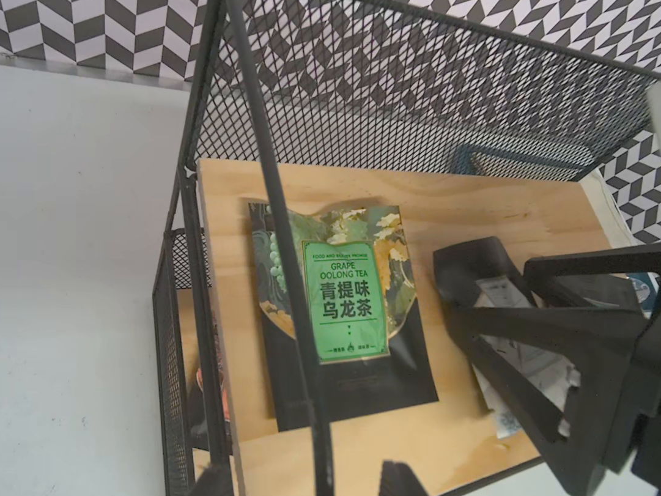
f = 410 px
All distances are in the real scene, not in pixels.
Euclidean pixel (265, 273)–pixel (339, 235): 44 mm
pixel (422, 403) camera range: 189 mm
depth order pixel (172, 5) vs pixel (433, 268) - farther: Pixel (172, 5)
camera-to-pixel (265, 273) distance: 175 mm
